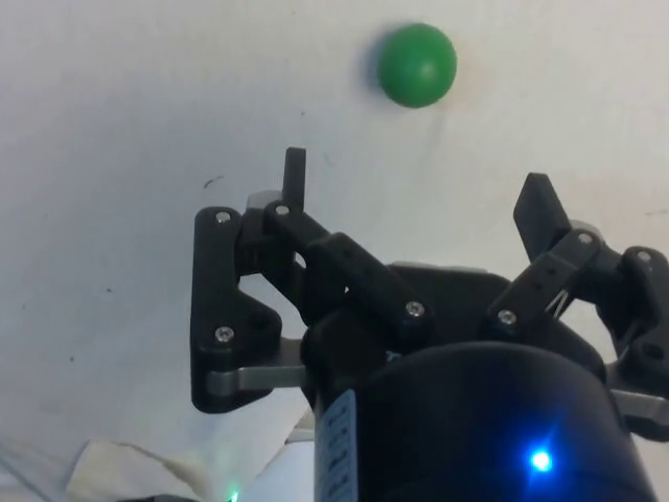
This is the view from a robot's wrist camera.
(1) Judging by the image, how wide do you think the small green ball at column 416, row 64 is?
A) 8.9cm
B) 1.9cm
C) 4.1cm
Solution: C
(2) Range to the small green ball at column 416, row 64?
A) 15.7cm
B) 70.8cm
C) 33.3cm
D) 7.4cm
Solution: C
